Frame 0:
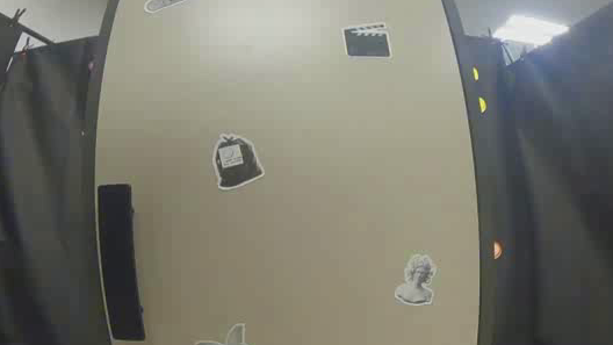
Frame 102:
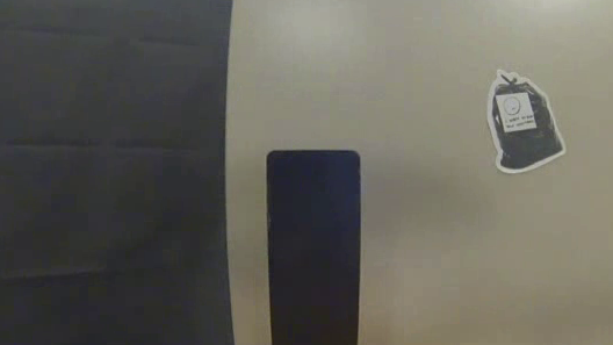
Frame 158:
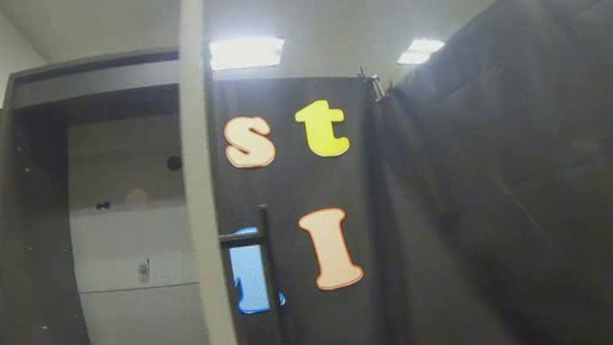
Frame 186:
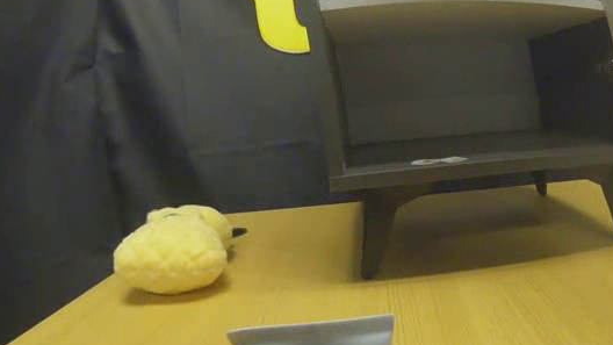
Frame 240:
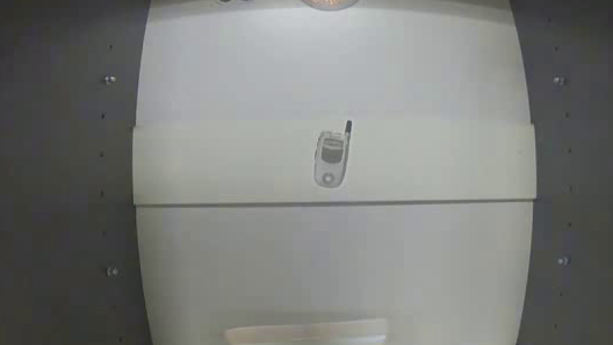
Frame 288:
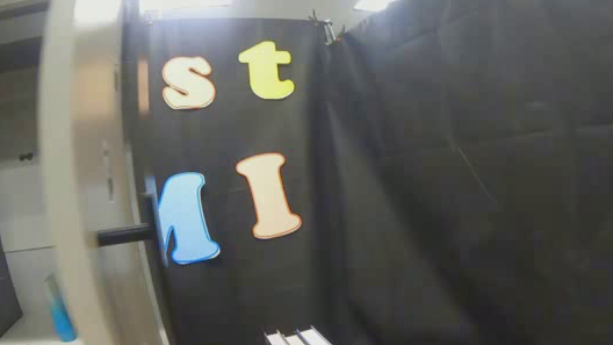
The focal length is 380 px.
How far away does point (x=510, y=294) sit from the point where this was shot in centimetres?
Around 71.5 cm.
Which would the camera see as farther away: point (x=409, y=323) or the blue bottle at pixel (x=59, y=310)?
Point (x=409, y=323).
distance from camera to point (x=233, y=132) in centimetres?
Around 125.2 cm.
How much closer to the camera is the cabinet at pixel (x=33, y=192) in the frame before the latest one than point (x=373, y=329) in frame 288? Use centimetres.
96.2 cm.
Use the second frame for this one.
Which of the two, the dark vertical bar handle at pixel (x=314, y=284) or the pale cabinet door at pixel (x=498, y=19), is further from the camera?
The pale cabinet door.
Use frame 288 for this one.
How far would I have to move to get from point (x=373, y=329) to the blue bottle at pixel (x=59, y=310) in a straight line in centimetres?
Around 95.7 cm.
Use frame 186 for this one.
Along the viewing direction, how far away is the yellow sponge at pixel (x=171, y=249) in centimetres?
Around 39.2 cm.
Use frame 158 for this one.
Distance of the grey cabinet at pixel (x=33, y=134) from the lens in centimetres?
Around 61.4 cm.
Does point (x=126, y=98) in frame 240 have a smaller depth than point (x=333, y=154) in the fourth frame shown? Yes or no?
Yes.
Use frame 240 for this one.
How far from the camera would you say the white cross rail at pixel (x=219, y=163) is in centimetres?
Around 29.6 cm.
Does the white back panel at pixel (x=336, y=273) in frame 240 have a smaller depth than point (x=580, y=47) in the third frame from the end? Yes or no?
Yes.
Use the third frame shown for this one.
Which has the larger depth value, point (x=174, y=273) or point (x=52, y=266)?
Point (x=174, y=273).
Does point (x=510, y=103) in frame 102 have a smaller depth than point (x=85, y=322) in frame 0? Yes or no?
Yes.
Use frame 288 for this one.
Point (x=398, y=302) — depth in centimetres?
Around 106.0 cm.
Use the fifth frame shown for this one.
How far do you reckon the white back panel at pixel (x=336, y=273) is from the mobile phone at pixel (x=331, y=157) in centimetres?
Around 10.4 cm.
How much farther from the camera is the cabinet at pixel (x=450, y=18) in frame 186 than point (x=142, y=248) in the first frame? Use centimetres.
10.1 cm.
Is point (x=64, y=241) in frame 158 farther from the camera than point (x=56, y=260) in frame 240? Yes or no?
Yes.
